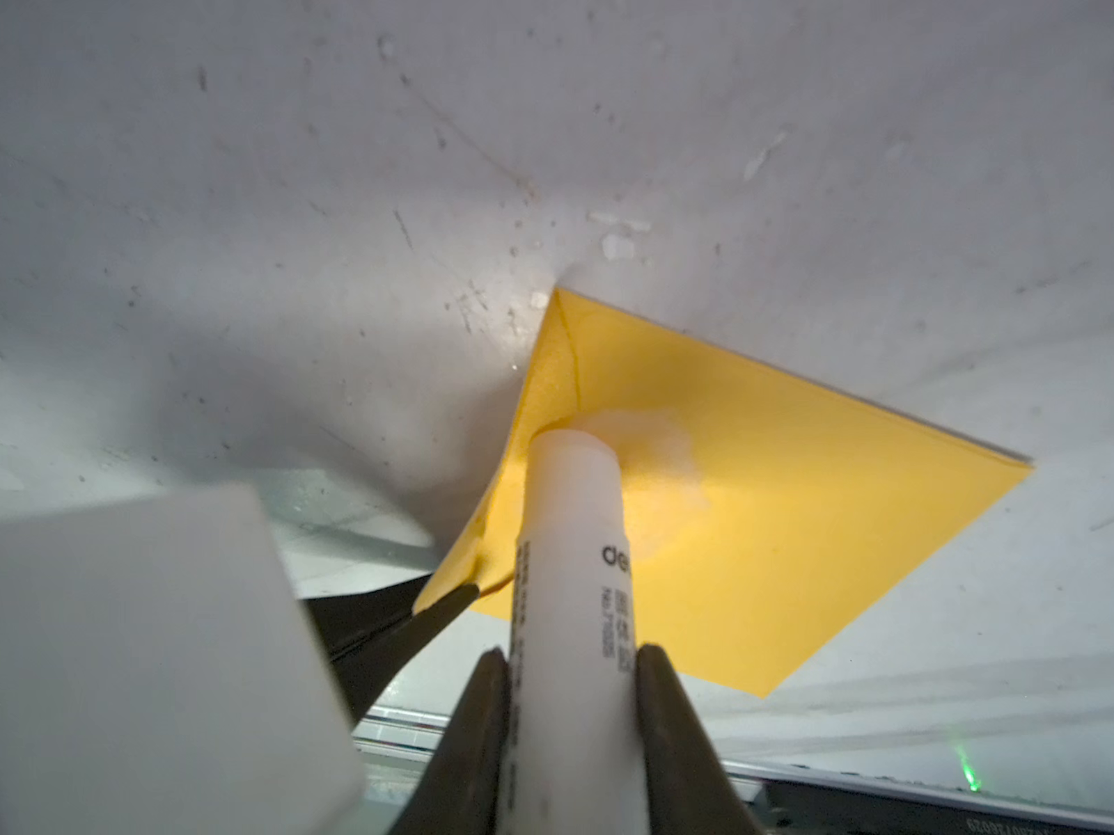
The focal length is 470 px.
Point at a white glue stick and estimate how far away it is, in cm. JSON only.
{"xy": [573, 760], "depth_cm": 7.1}
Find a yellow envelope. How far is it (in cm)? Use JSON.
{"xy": [791, 494], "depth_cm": 11.6}
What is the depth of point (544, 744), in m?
0.07
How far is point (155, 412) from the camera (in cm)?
12.9
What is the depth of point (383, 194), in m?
0.09
